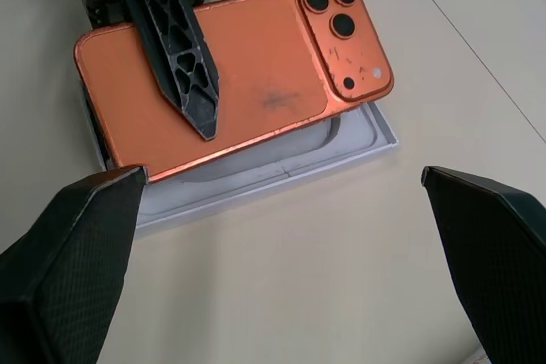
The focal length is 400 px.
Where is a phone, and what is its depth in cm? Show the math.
Position in the image: (296, 49)
Edge pixels: (209, 4), (258, 142)
Span in pixels = √((258 - 209)² + (142 - 4)²) = 146 px
Physical span ≈ 7.6 cm
Distance from the camera = focal length × physical span / span in pixels = 400 × 7.6 / 146 = 20.8 cm
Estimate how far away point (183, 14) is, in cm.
18.6
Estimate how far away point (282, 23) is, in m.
0.219
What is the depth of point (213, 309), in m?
0.214
